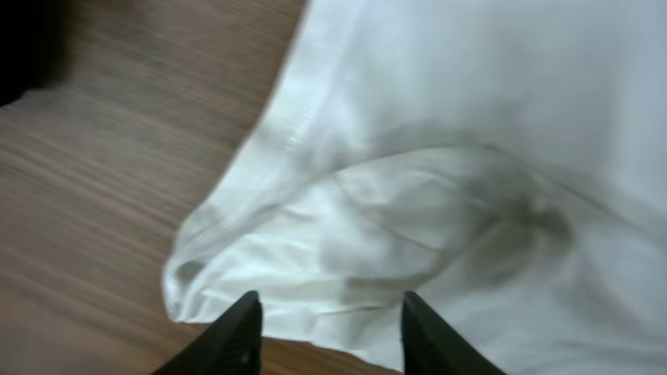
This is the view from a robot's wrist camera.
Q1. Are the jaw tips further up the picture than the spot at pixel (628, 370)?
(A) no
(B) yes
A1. B

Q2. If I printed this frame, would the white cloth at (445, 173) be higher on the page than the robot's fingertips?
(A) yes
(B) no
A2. A

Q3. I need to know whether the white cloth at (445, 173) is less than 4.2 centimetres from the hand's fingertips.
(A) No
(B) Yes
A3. A

